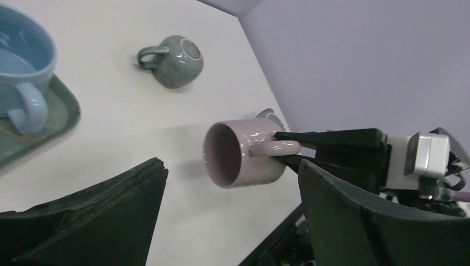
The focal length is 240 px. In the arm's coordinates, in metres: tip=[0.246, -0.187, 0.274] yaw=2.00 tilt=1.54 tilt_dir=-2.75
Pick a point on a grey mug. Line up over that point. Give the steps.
Grey mug: pixel (175, 64)
Where the gripper would land: (88, 235)
Error right in the image ≈ 0.023 m
Error up in the image ≈ 0.298 m
Image right, in the arm's axes = (cos(yaw), sin(yaw)) = (cos(2.00), sin(2.00)) = (-0.416, 0.909)
Image up, in the arm's axes = (-sin(yaw), cos(yaw)) = (-0.909, -0.416)
Move = error right × image right + error up × image up = 0.023 × (-0.416, 0.909) + 0.298 × (-0.909, -0.416) = (-0.280, -0.103) m
Goal = tip + move = (0.246, -0.187) + (-0.280, -0.103) = (-0.034, -0.290) m
Distance to move = √((-0.280)² + (-0.103)²) = 0.298 m
Lined up to begin with (within 0.02 m)? 0.298 ≥ 0.02, so no
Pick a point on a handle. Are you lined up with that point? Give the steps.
Handle: pixel (28, 119)
Where the gripper would land: (88, 235)
Error right in the image ≈ -0.112 m
Error up in the image ≈ 0.087 m
Image right, in the arm's axes = (cos(yaw), sin(yaw)) = (cos(2.00), sin(2.00)) = (-0.416, 0.909)
Image up, in the arm's axes = (-sin(yaw), cos(yaw)) = (-0.909, -0.416)
Move = error right × image right + error up × image up = -0.112 × (-0.416, 0.909) + 0.087 × (-0.909, -0.416) = (-0.032, -0.138) m
Goal = tip + move = (0.246, -0.187) + (-0.032, -0.138) = (0.214, -0.325) m
Distance to move = √((-0.032)² + (-0.138)²) = 0.142 m
Lined up (within 0.02 m)? 0.142 ≥ 0.02, so no
